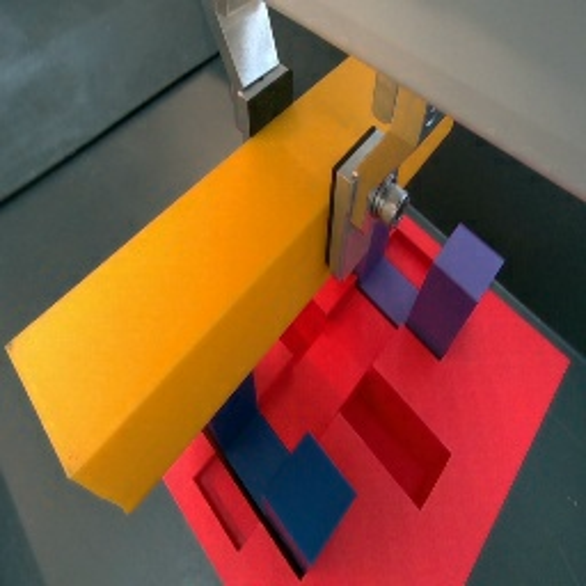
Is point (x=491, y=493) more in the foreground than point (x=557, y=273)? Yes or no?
yes

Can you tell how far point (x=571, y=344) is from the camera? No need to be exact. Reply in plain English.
It's 0.31 m away.

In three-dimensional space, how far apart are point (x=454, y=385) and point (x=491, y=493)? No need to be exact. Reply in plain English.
It's about 0.05 m.

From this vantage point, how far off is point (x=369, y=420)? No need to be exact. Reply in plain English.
The depth is 0.27 m.

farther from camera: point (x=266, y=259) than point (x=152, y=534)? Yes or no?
no

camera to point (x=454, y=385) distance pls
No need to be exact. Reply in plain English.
Maybe 0.23 m.

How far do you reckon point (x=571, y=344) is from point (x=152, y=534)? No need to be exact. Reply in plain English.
Around 0.36 m, point to point.

